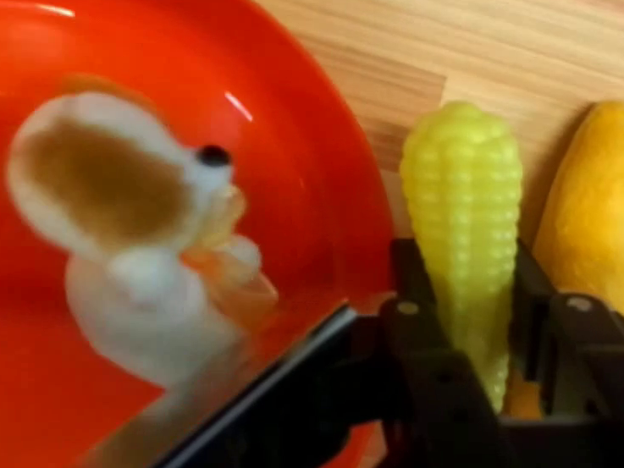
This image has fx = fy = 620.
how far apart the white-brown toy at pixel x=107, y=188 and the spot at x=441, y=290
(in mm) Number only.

86

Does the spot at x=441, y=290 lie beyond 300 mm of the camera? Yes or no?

no

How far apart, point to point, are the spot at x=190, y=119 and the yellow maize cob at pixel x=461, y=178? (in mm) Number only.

81

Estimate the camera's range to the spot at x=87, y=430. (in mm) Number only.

199

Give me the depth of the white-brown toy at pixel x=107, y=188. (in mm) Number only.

160

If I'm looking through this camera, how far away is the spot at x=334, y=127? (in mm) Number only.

179

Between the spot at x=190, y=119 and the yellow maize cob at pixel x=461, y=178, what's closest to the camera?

yellow maize cob at pixel x=461, y=178

